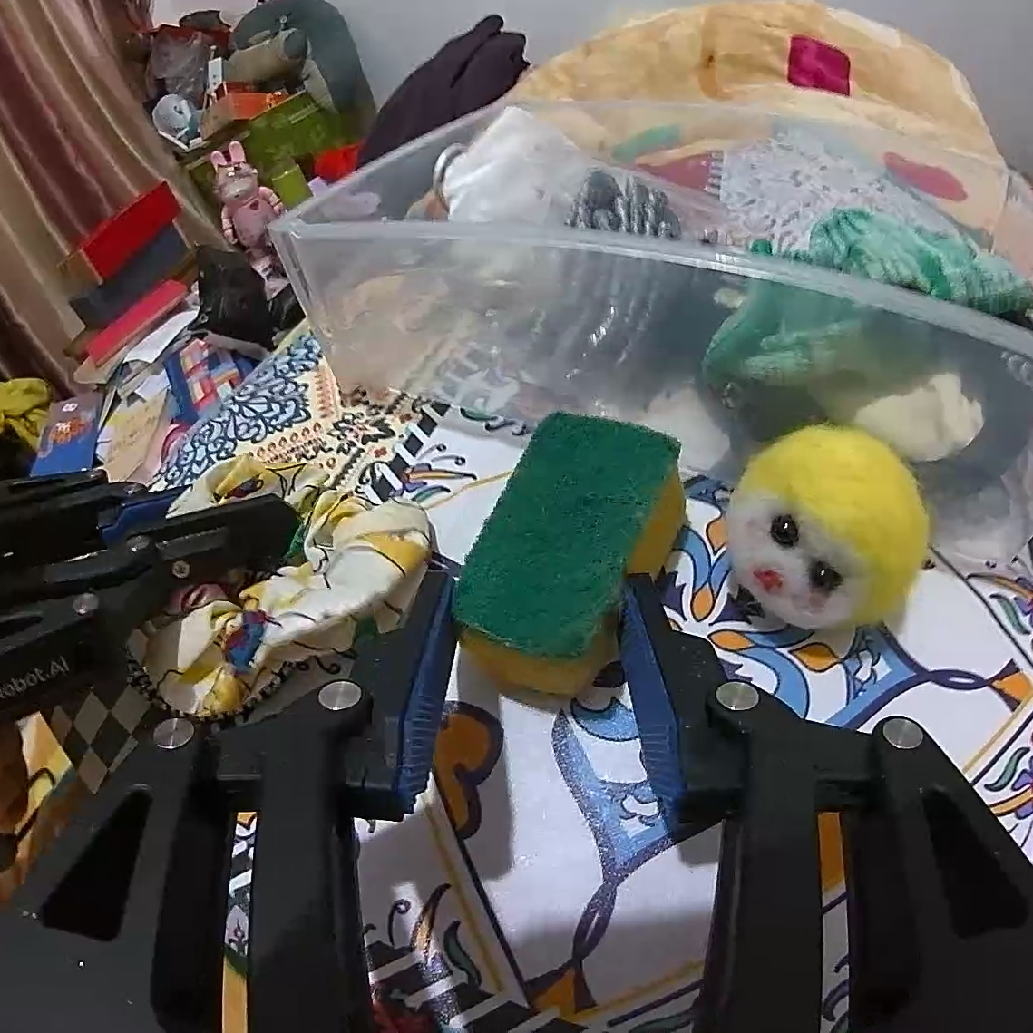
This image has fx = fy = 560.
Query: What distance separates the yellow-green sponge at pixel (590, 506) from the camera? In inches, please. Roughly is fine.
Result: The yellow-green sponge at pixel (590, 506) sits about 5 inches away.
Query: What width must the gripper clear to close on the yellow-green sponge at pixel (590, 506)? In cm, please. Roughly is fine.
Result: About 3 centimetres across.
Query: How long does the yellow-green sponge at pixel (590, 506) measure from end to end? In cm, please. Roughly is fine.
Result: It's about 7 centimetres long.
